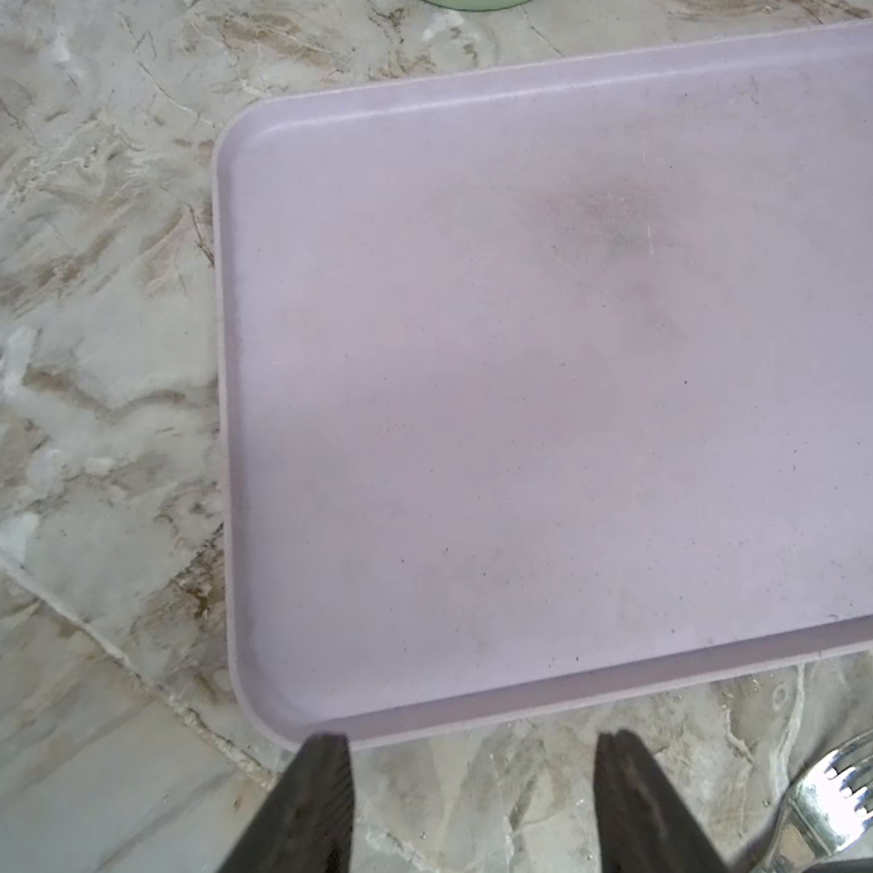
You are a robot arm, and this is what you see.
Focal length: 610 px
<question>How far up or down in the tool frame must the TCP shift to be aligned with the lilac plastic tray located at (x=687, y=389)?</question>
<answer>2.2 centimeters down</answer>
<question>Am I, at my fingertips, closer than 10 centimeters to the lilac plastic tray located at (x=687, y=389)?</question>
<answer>No</answer>
